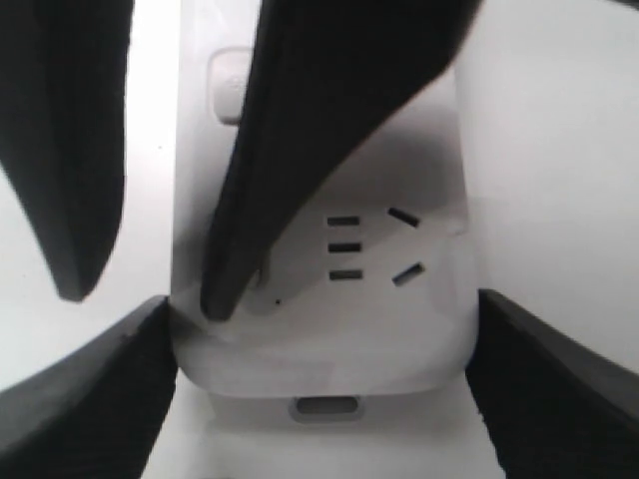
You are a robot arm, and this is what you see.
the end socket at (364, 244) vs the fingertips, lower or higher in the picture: higher
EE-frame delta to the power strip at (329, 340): 0.001 m right, 0.008 m up and 0.008 m back
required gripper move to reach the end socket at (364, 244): 0.009 m right, 0.026 m up and 0.004 m forward
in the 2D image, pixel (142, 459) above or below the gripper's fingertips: below
